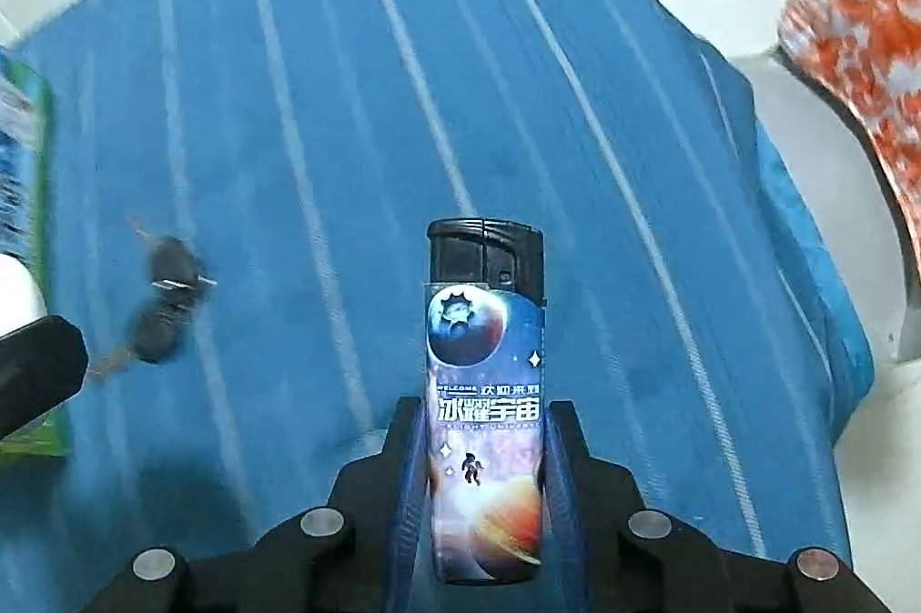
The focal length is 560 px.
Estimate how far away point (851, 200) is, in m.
0.50
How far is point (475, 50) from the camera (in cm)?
25.3
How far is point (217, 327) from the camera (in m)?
0.23
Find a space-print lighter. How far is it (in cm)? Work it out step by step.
Position in the image: (486, 410)
Opposite edges: (425, 401), (543, 401)
Span in the image = 543 - 425 = 118 px
True span ~ 2.4 cm
Depth = focal length * true span / span in the image = 560 * 2.4 / 118 = 11.4 cm
